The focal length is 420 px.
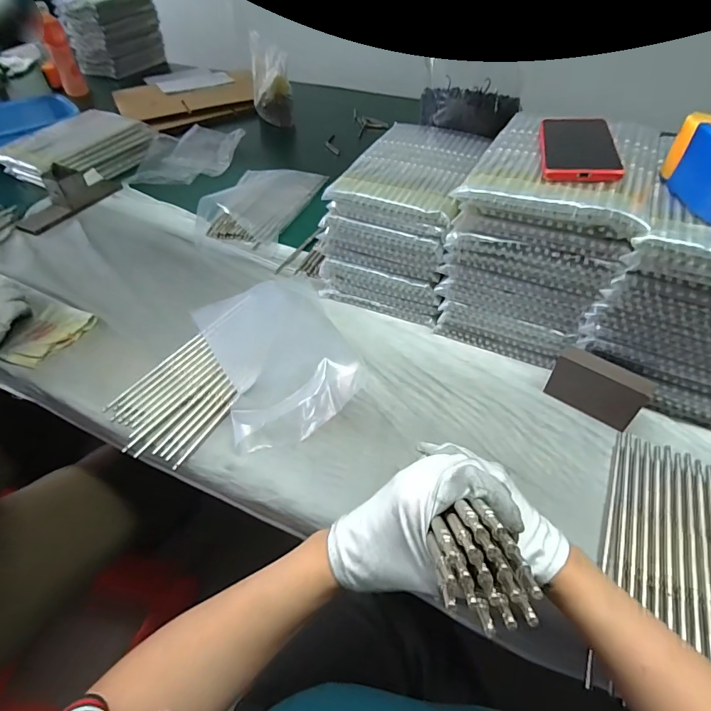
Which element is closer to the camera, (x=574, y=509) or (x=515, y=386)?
(x=574, y=509)

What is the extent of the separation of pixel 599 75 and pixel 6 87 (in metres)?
1.72

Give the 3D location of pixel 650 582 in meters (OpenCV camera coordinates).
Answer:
(0.266, 0.204, 0.380)

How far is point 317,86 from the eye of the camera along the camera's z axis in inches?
44.82

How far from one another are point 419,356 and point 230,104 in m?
1.06

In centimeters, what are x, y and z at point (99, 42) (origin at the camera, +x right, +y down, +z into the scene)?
(-79.5, -97.4, 131.6)

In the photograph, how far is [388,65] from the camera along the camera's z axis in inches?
45.04

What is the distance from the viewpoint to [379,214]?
550 millimetres

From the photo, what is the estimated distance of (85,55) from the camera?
1362mm

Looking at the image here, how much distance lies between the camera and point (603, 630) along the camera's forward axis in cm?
29.1

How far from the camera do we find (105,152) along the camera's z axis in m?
0.95

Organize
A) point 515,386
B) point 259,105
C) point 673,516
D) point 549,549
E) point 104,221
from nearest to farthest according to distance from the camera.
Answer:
point 549,549
point 673,516
point 515,386
point 104,221
point 259,105

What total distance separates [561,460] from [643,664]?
0.724 feet

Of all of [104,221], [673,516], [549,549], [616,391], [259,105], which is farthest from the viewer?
[259,105]

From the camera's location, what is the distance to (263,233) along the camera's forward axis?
0.77m

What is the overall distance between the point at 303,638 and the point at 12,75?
1.89m

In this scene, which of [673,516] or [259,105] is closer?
[673,516]

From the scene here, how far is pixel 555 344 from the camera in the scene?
54.0 cm

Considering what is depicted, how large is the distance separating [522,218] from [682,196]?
0.15 metres

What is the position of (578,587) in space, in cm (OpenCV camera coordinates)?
(16.3, 16.9, 30.7)

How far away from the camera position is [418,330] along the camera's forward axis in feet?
2.05

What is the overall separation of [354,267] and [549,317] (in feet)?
0.90

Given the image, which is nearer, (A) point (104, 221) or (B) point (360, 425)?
(B) point (360, 425)
